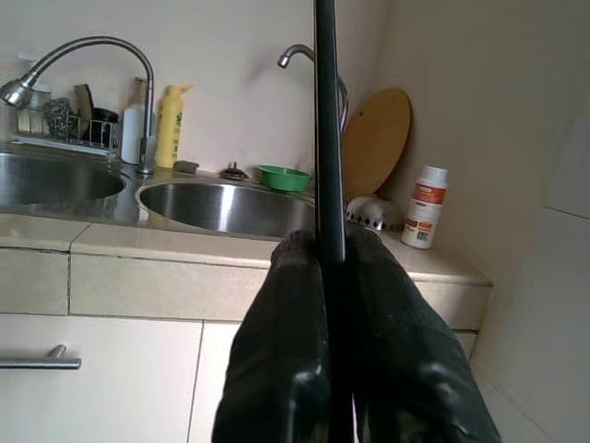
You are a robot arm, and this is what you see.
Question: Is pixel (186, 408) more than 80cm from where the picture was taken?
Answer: no

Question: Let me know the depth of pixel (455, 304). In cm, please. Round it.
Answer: Depth: 50cm.

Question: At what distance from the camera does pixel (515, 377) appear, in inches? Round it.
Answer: Roughly 18in.

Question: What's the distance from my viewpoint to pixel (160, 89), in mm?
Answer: Approximately 853mm.

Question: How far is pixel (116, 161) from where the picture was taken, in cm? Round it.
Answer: I'd say 82cm.

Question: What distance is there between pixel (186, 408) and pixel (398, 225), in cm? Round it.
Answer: Best guess: 46cm.

